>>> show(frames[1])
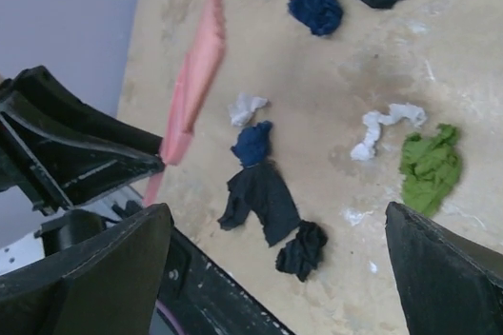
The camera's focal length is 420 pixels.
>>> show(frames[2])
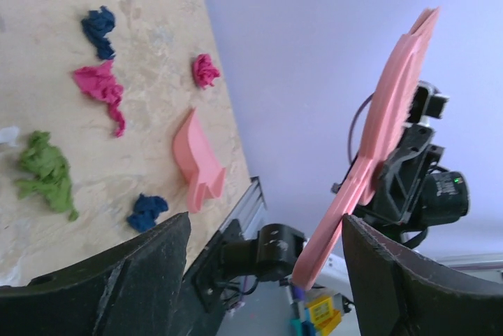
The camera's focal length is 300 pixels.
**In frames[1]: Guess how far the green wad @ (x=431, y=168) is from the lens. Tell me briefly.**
The estimated depth of the green wad @ (x=431, y=168) from the camera is 12.0 inches.

